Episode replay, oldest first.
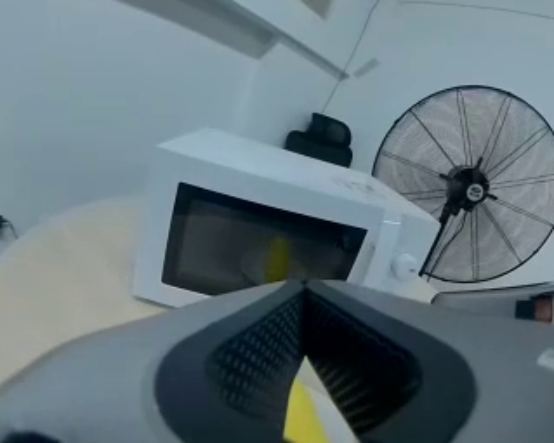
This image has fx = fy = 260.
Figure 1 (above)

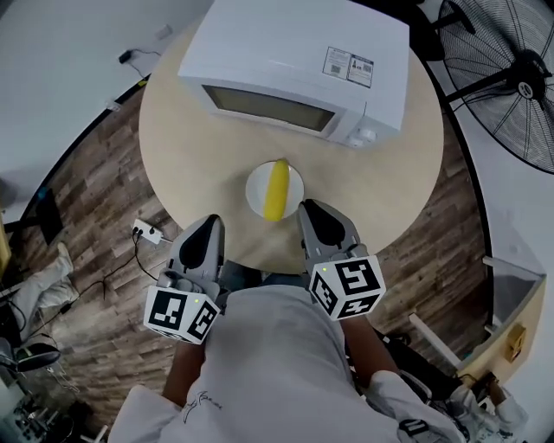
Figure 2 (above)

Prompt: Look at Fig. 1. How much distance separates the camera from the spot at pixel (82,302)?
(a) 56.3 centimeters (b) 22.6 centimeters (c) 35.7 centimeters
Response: (c) 35.7 centimeters

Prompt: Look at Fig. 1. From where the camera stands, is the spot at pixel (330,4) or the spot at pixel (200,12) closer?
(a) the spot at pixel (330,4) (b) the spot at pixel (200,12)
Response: (b) the spot at pixel (200,12)

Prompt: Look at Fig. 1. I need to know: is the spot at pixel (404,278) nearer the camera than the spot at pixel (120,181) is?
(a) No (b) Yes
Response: (b) Yes

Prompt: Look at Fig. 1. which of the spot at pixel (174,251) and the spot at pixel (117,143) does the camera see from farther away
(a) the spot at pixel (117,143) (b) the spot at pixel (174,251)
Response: (a) the spot at pixel (117,143)

